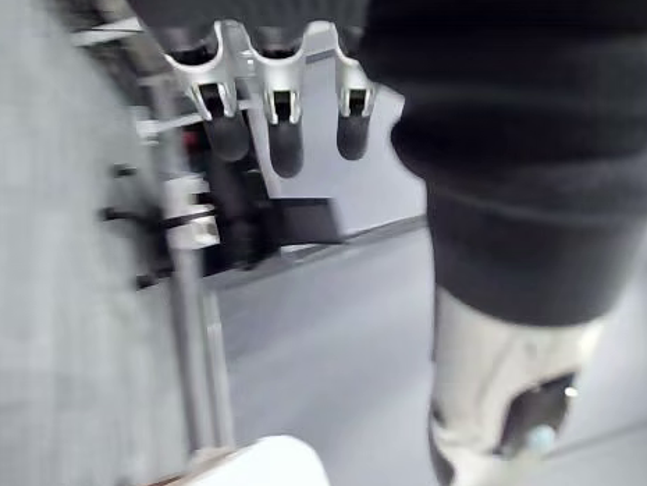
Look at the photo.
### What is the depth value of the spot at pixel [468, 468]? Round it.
6 in

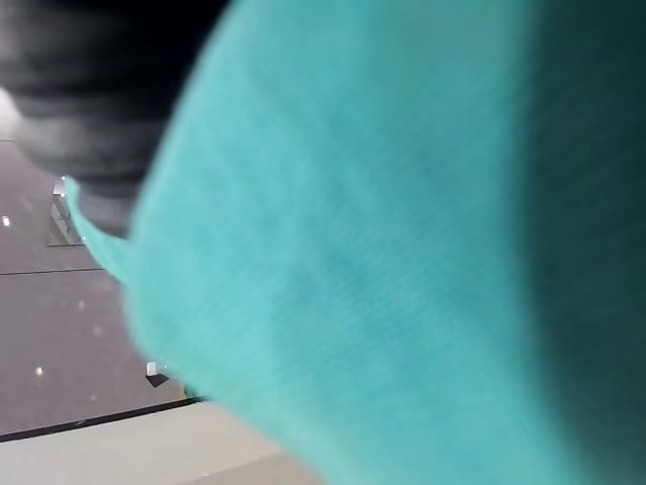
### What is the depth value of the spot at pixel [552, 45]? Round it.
2 in

